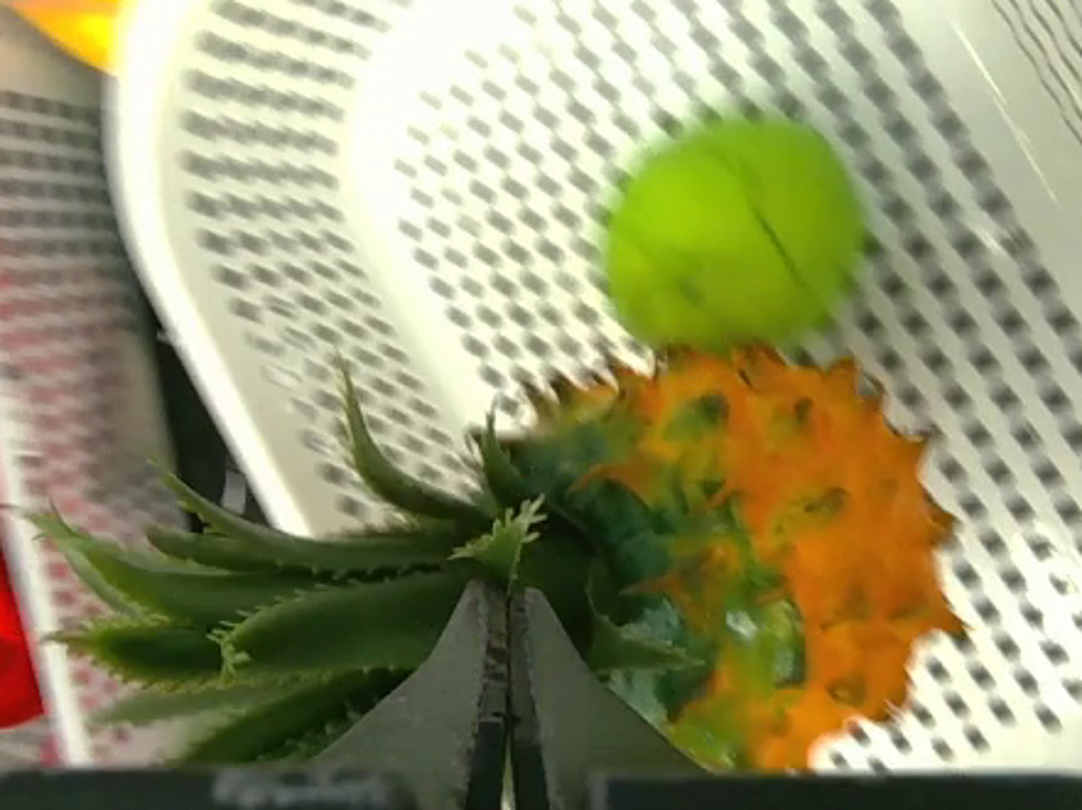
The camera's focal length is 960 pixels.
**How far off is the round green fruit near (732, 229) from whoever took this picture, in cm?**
approximately 23.2 centimeters

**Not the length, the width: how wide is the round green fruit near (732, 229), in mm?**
approximately 66 millimeters

